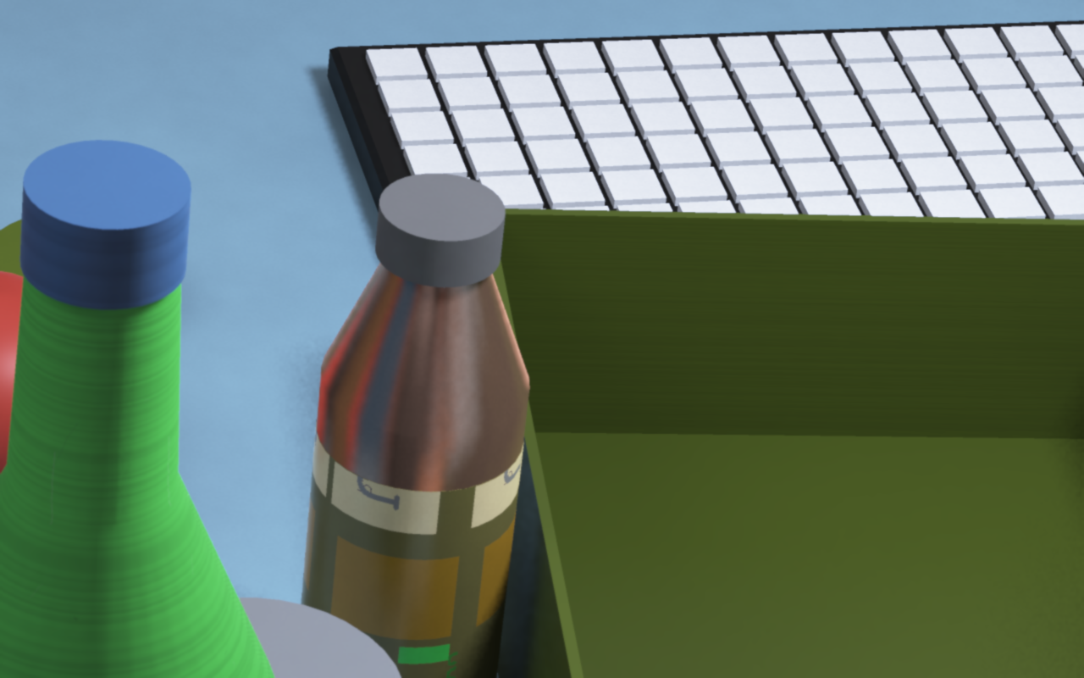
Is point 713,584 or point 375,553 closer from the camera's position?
point 375,553

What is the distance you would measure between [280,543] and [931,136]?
28.7 cm

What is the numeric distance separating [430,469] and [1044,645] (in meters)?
0.214

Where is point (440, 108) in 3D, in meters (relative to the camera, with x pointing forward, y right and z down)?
(1.418, -0.031, -0.071)

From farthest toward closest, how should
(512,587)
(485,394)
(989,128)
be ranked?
(989,128) > (512,587) > (485,394)

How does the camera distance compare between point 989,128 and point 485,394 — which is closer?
point 485,394

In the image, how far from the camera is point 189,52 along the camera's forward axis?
4.783 feet

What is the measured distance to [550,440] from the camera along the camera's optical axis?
4.247ft

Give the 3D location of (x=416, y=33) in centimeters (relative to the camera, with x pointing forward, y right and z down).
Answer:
(148.2, -4.0, -9.8)

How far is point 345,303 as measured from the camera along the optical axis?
53.05 inches

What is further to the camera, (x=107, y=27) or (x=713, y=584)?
(x=107, y=27)

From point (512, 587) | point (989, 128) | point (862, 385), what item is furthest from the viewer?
point (989, 128)

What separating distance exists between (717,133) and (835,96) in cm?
4.7

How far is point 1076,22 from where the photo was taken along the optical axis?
1.501 metres

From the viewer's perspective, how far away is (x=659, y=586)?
4.076 feet

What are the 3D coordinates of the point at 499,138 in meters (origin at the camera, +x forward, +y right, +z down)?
(1.401, -0.013, -0.061)

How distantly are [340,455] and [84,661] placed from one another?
0.266 metres

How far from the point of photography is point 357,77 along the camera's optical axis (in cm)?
142.8

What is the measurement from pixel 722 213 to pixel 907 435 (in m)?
0.095

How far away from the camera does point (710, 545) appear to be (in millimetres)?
1260

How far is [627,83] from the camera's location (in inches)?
56.49

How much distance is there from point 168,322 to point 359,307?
27.5 cm

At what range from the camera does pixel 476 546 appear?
112.4cm
